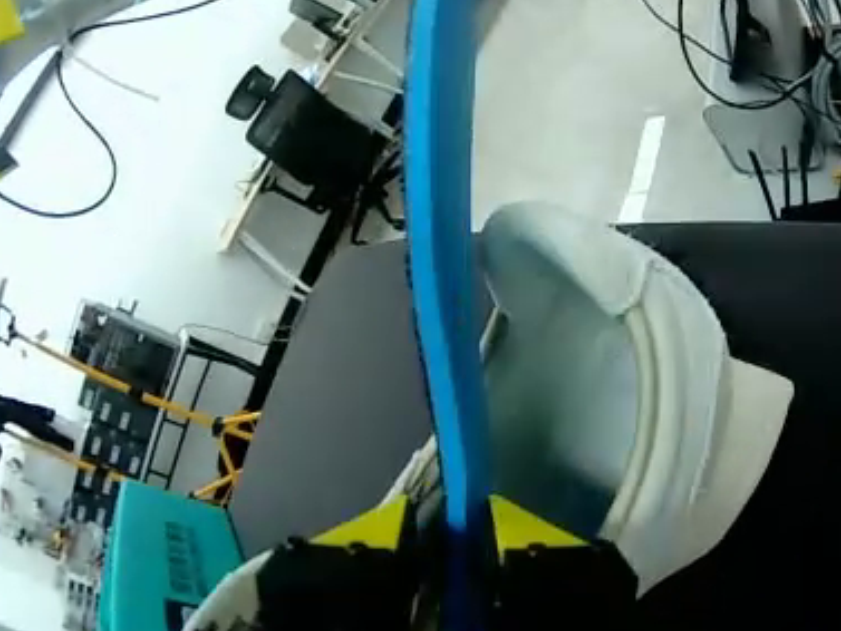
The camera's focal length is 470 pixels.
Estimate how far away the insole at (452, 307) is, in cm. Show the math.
Actual size ≈ 1.3 cm
Edge pixels: (413, 309), (475, 307)
Size in pixels = sqrt((475 - 413)^2 + (309 - 307)^2) = 62 px
Distance = focal length * actual size / size in pixels = 470 * 1.3 / 62 = 9.9 cm
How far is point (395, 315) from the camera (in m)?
0.410
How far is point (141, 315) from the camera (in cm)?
250.1
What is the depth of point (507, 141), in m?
1.992
